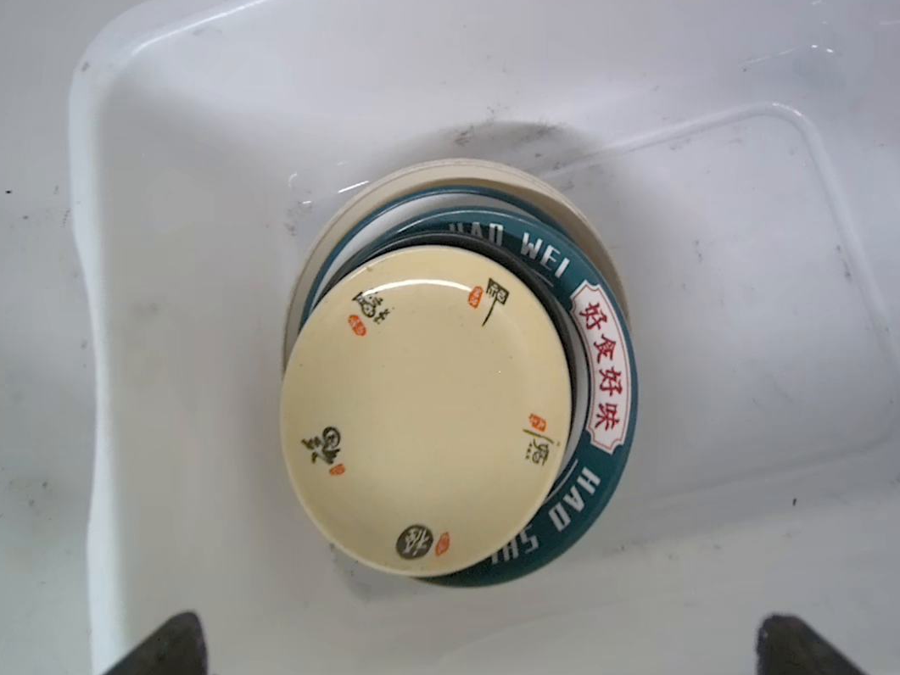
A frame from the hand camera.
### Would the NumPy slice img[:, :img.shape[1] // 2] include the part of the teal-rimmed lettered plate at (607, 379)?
no

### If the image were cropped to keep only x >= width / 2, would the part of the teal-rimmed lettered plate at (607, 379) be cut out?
no

